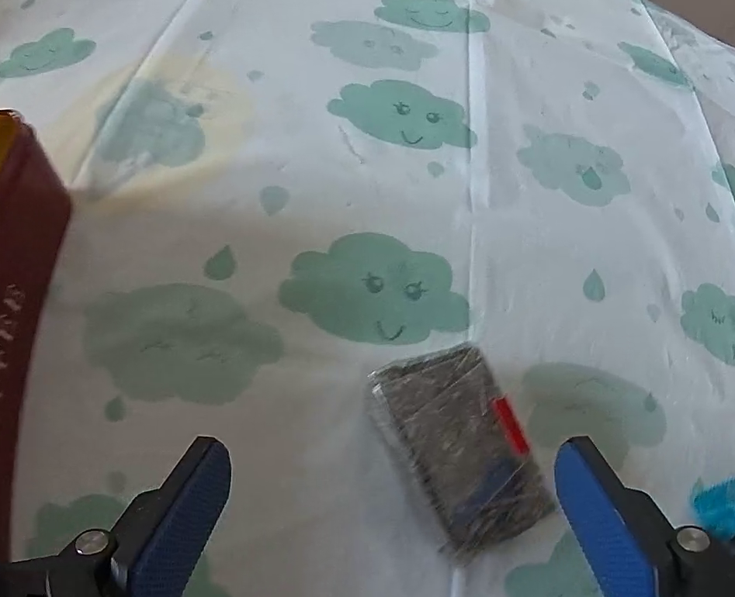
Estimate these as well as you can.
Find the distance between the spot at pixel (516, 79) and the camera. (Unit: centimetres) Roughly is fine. 24 cm
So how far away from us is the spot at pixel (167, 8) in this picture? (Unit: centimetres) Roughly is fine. 23 cm
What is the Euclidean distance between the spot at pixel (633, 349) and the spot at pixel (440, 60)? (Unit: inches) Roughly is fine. 7 in
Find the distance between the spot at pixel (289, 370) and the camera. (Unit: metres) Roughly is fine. 0.16 m
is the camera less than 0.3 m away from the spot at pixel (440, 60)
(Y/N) Y
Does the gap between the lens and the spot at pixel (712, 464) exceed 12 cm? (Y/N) Y
